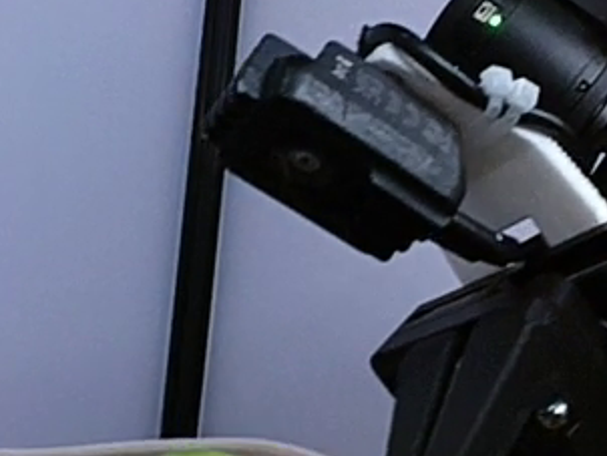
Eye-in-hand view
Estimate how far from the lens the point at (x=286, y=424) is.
Approximately 27.4 inches.
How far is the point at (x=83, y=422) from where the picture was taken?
Estimated at 24.9 inches.
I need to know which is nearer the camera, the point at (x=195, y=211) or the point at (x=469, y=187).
The point at (x=469, y=187) is nearer.
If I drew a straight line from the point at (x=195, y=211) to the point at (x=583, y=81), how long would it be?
Straight line: 23.1 inches.
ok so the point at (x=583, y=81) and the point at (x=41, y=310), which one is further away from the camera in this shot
The point at (x=41, y=310) is farther.
